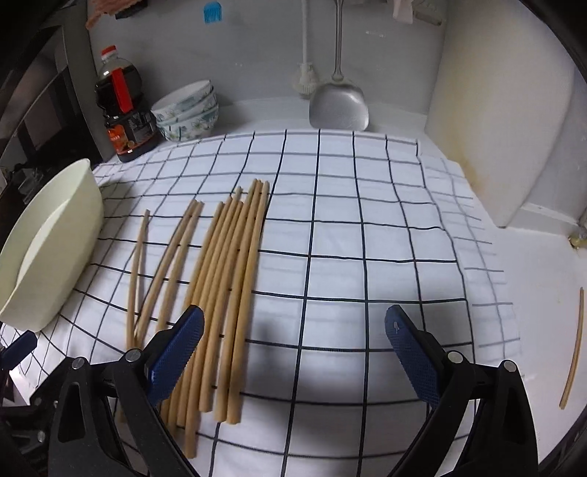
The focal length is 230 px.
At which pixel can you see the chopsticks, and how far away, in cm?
(228, 286), 17.4 cm

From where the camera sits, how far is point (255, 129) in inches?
14.43

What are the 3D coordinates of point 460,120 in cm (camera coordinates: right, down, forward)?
(26.3, -20.6, 24.1)

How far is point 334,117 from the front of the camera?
29.1 centimetres

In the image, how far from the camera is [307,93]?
13.10 inches

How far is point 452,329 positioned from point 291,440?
14.5 cm

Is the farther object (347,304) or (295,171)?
(295,171)

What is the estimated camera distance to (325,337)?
0.492ft

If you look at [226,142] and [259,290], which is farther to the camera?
[226,142]

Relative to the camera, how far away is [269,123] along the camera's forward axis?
14.92 inches

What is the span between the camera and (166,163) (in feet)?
0.964

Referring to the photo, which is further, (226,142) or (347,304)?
(226,142)

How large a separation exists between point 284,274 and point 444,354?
0.136m

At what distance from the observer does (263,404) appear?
0.122m

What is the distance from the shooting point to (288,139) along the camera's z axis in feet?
0.943

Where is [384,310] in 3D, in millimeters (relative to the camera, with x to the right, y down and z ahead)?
(68, 46, 158)

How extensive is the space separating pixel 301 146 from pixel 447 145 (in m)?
0.258

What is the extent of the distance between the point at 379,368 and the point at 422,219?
15.5 cm
